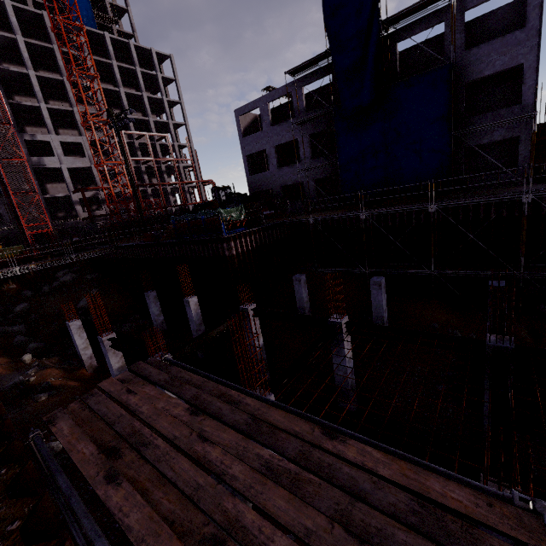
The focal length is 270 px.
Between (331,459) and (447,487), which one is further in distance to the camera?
(331,459)

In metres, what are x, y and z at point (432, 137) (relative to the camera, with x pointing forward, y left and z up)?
(18.50, -10.84, 9.16)

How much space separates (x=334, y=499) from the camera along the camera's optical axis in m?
1.71

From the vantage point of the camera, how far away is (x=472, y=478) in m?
6.73

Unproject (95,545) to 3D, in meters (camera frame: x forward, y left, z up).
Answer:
(1.73, 1.12, -1.73)

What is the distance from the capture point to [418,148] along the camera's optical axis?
755 inches

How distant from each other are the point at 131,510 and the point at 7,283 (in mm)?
39659

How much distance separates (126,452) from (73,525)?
1.00 m

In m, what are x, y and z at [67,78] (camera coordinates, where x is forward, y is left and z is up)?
(32.84, 24.68, 23.45)

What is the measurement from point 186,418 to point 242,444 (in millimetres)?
701

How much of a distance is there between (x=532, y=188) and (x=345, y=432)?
19.6m

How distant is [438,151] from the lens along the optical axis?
18516 mm

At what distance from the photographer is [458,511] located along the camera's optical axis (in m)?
1.56

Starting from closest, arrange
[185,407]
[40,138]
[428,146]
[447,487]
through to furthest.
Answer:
1. [447,487]
2. [185,407]
3. [428,146]
4. [40,138]

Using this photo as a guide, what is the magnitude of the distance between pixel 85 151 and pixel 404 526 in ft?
177

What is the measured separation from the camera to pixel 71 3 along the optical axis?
41719 millimetres

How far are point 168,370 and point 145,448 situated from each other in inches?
48.5

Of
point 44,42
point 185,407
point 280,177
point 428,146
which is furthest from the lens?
point 44,42

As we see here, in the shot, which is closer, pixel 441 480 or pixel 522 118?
pixel 441 480

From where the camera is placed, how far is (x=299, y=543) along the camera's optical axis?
757cm

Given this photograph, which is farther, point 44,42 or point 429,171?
point 44,42

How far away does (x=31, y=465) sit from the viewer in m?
2.26

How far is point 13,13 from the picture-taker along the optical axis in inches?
1384
